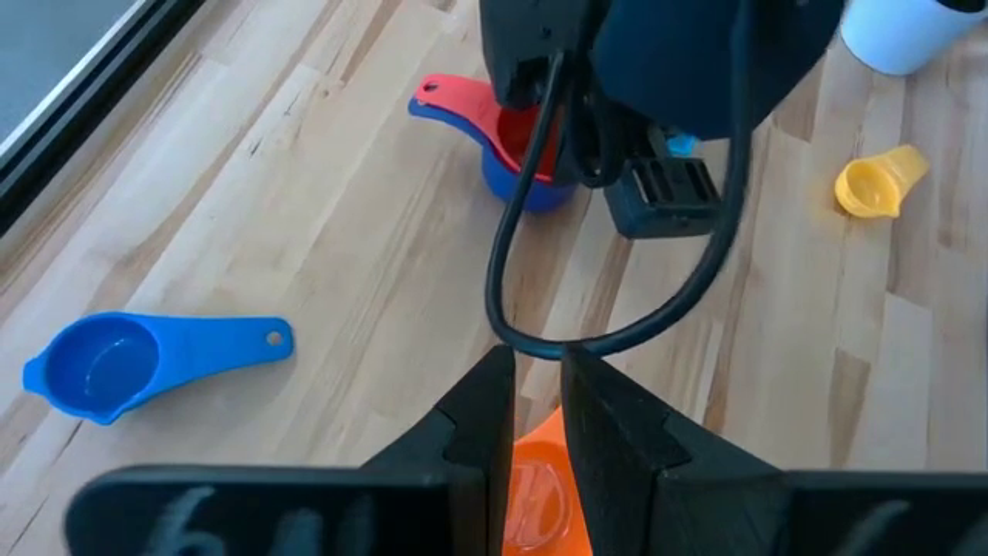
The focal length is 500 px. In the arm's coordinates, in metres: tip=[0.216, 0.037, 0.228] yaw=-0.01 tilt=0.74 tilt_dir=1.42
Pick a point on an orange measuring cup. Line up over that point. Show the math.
Orange measuring cup: pixel (544, 525)
Where the gripper would land: (466, 446)
Offset right in the picture ~ 0.051 m
Offset up in the picture ~ -0.048 m
Picture right, in the arm's axes = (cos(yaw), sin(yaw)) = (cos(-0.01), sin(-0.01)) = (1.000, -0.010)
Picture up, in the arm's axes = (-sin(yaw), cos(yaw)) = (0.010, 1.000)
Move = offset right * picture right + offset up * picture up = 0.051 * (1.000, -0.010) + (-0.048) * (0.010, 1.000) = (0.051, -0.049) m
Goal = tip + move = (0.216, 0.037) + (0.051, -0.049) = (0.267, -0.012) m
Length of the move = sqrt(0.051**2 + (-0.049)**2) = 0.071 m
Lined up before the move (within 0.02 m)? 0.071 >= 0.02, so no
